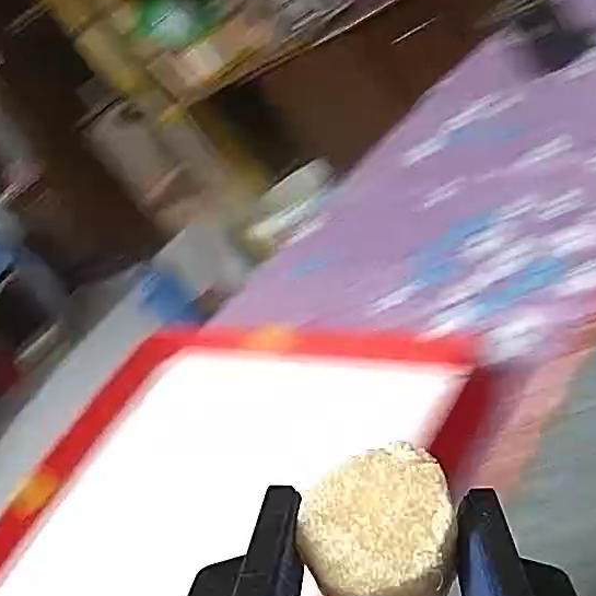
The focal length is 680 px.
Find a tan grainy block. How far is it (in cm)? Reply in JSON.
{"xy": [376, 527], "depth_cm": 10.8}
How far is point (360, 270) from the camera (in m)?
0.425
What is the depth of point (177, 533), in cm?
30.8
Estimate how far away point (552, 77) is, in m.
0.491
